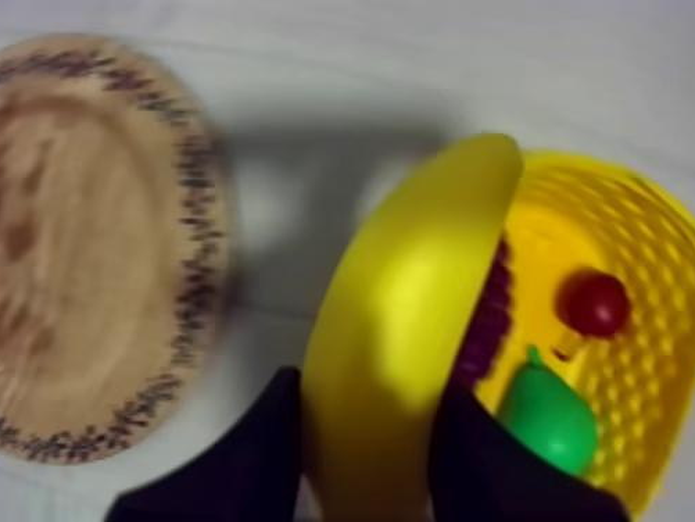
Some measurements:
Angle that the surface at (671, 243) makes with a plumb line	8°
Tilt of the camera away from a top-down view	3°
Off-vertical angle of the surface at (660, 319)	15°
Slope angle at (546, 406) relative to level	50°
